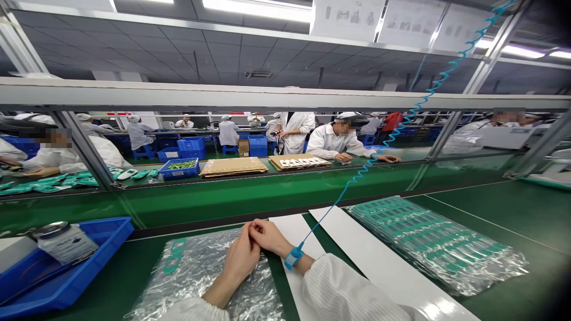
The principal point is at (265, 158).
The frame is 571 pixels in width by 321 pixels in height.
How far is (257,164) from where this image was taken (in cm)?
94.3

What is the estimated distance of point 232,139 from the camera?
3407mm

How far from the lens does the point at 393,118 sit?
461.3cm

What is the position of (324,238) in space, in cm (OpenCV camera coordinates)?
(16.1, 29.4, 38.3)

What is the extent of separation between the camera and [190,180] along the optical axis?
793 mm

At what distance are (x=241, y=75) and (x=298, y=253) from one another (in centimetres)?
533.4

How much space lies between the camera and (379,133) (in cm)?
560.7

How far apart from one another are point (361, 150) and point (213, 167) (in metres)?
1.23

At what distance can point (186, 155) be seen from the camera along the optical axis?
3293 millimetres

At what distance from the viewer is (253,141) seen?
10.340 ft

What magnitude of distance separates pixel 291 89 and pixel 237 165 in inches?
27.81

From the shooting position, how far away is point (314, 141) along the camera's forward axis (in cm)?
125.3

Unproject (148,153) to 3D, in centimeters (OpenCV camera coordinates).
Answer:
(-317.1, -16.5, 373.9)

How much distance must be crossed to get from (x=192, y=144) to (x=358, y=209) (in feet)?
11.15

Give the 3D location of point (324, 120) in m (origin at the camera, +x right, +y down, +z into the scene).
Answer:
(1.908, -1.643, 4.587)

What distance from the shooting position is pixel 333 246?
0.36 m
